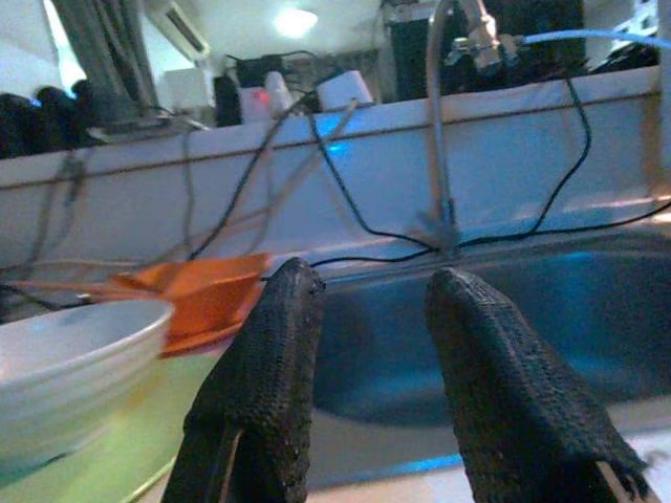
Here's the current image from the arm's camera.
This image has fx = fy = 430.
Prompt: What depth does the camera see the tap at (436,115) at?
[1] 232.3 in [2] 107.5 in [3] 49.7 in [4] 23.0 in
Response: 4

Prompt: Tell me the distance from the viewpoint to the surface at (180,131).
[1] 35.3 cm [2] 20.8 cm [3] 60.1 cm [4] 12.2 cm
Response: 3

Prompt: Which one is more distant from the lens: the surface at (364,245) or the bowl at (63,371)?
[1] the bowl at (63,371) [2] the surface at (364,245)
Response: 2

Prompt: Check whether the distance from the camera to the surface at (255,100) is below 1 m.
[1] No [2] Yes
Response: 2

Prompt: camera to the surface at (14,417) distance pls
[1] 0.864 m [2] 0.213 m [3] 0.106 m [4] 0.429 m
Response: 2

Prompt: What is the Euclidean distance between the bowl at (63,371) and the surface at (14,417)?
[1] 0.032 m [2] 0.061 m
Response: 1

